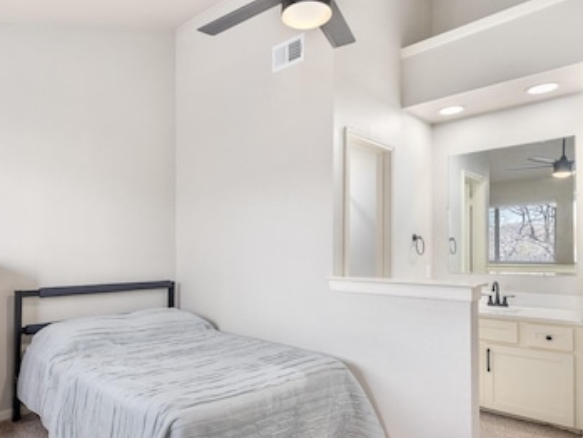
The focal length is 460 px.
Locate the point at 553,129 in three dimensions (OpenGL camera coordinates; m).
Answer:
(1.92, 0.65, -3.88)

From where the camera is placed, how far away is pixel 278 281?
3310mm

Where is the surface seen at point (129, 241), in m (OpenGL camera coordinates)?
(-1.38, -0.19, -3.75)

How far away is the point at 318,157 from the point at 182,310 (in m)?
1.80

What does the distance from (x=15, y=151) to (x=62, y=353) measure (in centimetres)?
152

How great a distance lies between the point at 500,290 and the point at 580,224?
0.72 meters

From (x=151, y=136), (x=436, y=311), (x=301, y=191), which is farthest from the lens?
(x=151, y=136)

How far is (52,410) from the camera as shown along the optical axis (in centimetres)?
244

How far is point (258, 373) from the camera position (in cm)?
241

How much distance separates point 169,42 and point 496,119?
284 cm

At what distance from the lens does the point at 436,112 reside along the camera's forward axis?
400 cm

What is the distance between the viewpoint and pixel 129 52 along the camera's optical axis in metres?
3.84

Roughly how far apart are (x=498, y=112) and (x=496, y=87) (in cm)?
73

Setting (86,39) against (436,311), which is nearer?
(436,311)

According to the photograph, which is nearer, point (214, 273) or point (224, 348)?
point (224, 348)

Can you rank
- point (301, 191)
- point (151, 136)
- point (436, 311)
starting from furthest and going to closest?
1. point (151, 136)
2. point (301, 191)
3. point (436, 311)

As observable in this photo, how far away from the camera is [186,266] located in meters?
3.96

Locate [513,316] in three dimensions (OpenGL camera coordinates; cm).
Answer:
(153, -70, -349)

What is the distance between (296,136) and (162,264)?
1681mm

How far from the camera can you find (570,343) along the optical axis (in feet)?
10.8

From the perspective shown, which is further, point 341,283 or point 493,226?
point 493,226

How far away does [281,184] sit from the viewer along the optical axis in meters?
3.33

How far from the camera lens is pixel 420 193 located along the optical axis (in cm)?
418
